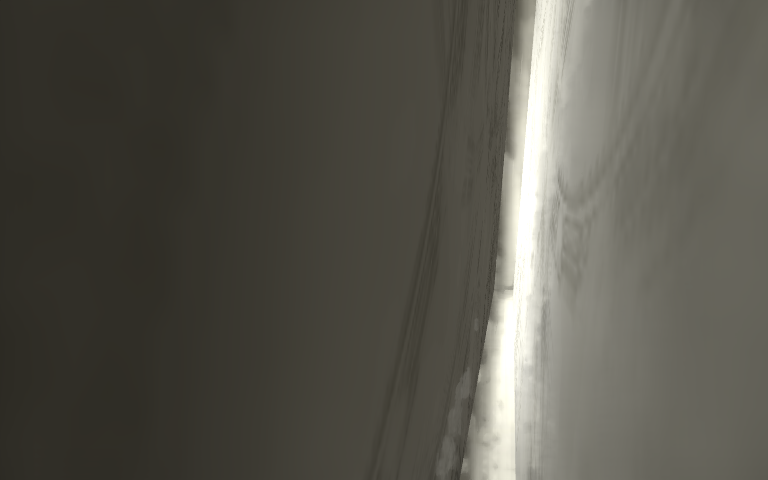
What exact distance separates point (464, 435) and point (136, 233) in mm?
1635

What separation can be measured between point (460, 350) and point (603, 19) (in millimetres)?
808

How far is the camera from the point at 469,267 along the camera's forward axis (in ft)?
4.12

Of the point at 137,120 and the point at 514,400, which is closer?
the point at 137,120

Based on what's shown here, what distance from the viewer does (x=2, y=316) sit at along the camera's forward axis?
0.302ft

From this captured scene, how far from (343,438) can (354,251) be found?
0.11m

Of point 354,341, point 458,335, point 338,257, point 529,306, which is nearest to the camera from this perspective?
point 338,257

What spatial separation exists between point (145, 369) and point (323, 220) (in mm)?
127

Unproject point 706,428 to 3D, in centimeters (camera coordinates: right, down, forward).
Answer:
(11.6, 6.8, 18.9)

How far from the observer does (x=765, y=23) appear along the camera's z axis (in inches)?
6.60

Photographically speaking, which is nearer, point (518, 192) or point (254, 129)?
point (254, 129)

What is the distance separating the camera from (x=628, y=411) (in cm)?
30.2

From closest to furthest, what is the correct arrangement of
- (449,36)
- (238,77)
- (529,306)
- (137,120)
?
1. (137,120)
2. (238,77)
3. (449,36)
4. (529,306)

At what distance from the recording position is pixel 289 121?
202 mm

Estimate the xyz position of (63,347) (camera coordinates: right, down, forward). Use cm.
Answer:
(-6.4, 2.2, 10.5)

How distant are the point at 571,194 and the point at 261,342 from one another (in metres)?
0.57

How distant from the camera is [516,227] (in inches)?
174.37

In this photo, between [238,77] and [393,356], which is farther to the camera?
[393,356]

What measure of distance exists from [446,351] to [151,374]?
2.514 feet

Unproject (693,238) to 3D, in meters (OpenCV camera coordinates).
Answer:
(0.128, -0.001, 0.218)

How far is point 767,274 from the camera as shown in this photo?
0.15 meters

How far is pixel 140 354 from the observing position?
0.420 ft

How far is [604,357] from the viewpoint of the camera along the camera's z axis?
0.38 m
